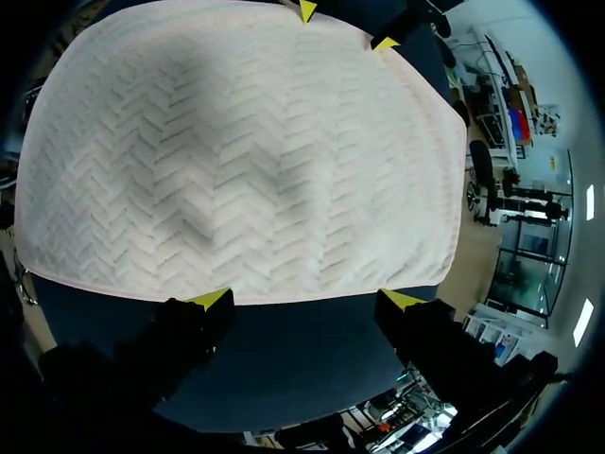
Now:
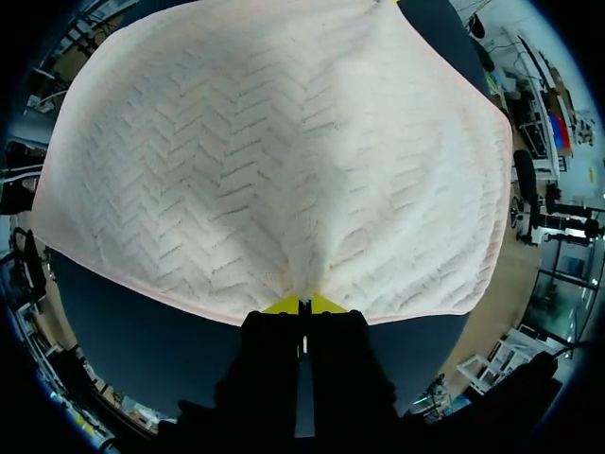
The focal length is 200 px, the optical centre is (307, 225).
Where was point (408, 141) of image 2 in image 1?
[382, 145]
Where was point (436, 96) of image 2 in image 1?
[406, 104]
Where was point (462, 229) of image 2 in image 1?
[426, 217]
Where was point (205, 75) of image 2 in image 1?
[198, 76]
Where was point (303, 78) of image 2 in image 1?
[295, 86]
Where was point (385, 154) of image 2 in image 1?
[363, 158]
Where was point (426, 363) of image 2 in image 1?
hidden
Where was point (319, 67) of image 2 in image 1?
[308, 76]
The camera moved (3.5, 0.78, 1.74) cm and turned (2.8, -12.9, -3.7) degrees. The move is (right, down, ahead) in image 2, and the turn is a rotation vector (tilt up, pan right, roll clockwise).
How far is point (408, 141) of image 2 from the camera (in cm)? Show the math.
In image 1: (382, 145)
Lens distortion: too large to triangulate
Estimated depth: about 16.0 cm
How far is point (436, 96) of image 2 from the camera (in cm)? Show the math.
In image 1: (406, 104)
Lens distortion: too large to triangulate
Estimated depth: about 16.0 cm
